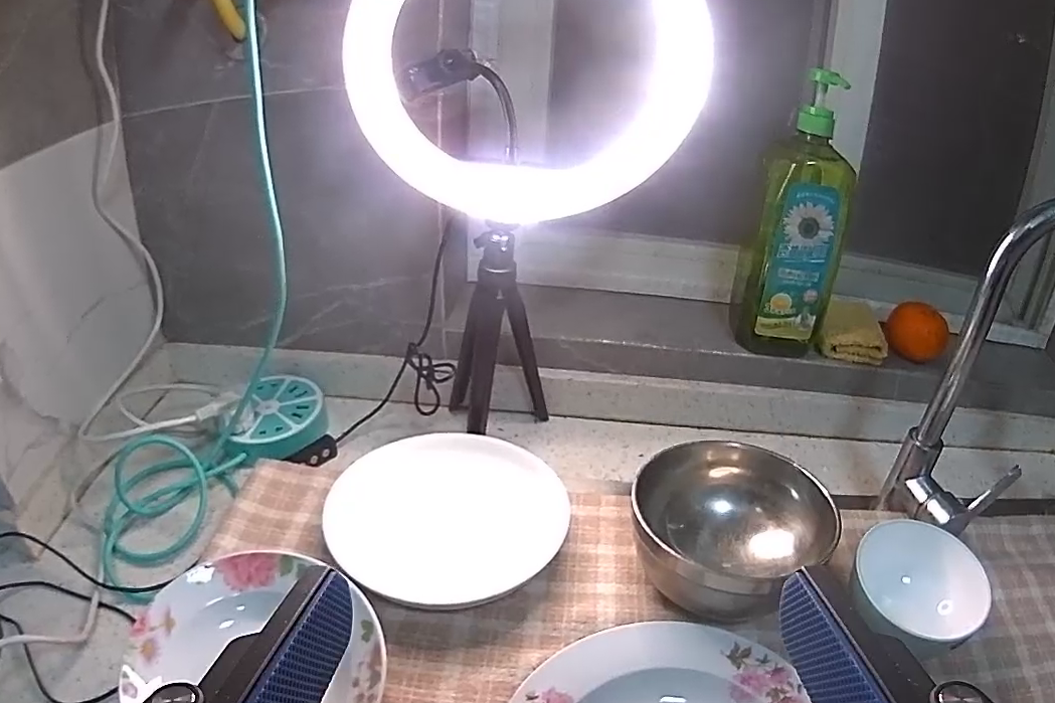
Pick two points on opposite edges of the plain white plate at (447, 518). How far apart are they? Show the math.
Physical size ~ 18.0 cm
Edges: (322, 521), (570, 521)
Size in the image = 570 - 322 = 248 px
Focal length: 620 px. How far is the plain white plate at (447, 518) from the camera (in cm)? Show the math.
Distance = focal length * physical size / size in the image = 620 * 18.0 / 248 = 45.0 cm
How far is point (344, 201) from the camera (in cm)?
53.4
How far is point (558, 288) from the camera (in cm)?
69.5
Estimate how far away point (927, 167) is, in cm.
62.4
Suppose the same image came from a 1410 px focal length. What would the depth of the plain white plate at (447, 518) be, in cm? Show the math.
Distance = focal length * physical size / size in the image = 1410 * 18.0 / 248 = 102.3 cm
